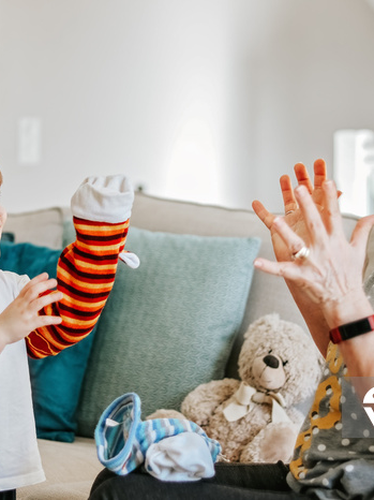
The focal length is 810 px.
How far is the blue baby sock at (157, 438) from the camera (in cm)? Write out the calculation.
Opposite edges: (99, 418), (214, 475)
True size ≈ 19.3 cm
Size in the image = √((214 - 99)² + (475 - 418)²) = 128 px
Depth = focal length · true size / size in the image = 810 · 19.3 / 128 = 122.1 cm
